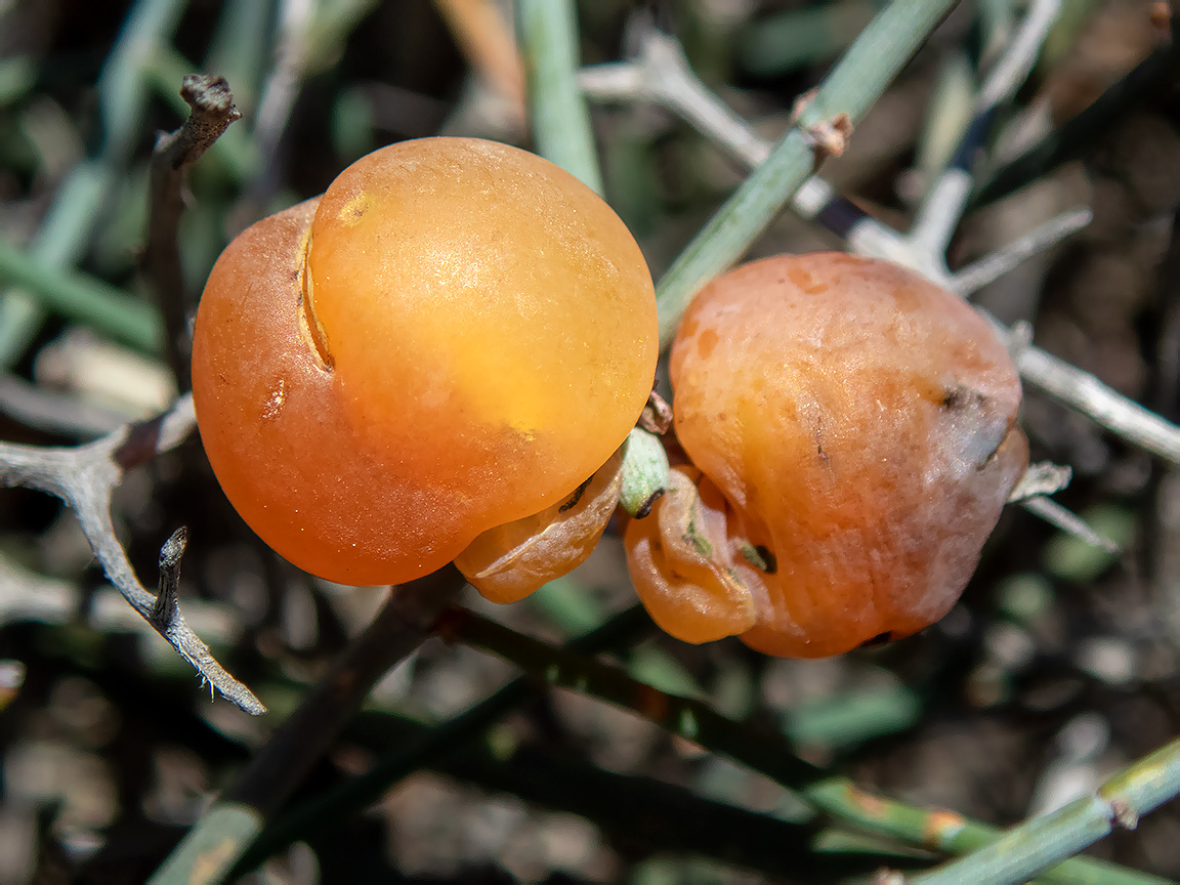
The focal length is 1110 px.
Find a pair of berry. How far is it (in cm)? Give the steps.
Position in the image: (541, 386)
Edges: (199, 327), (1007, 487)
Span in pixels = √((1007 − 199)² + (487 − 327)²) = 824 px
True span ≈ 1.4 cm
Distance = focal length × true span / span in pixels = 1110 × 1.4 / 824 = 1.9 cm
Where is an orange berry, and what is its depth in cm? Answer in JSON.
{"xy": [419, 357], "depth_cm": 1.7}
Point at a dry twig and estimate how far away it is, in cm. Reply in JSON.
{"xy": [171, 207], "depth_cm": 2.4}
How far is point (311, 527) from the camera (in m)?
0.018
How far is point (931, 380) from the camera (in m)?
0.019
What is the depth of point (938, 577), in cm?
2.0
